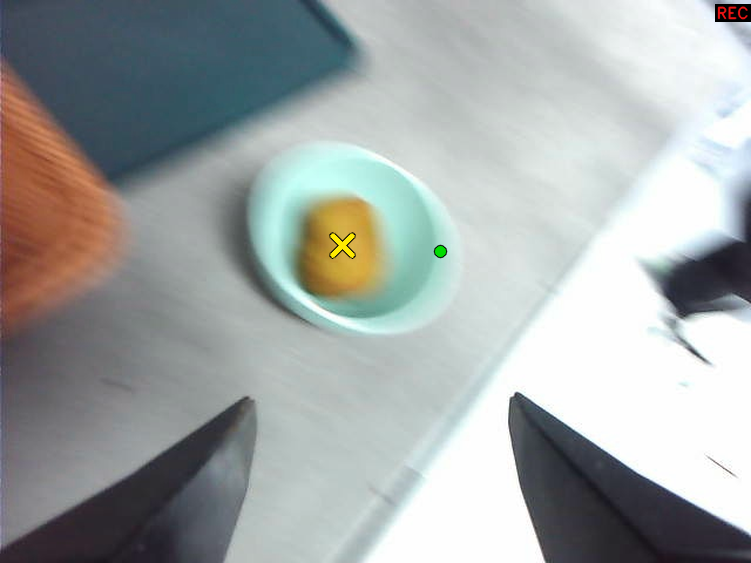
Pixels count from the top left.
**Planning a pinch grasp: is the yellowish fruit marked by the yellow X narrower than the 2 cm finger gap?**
nope

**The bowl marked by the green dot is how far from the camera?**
34.1 cm

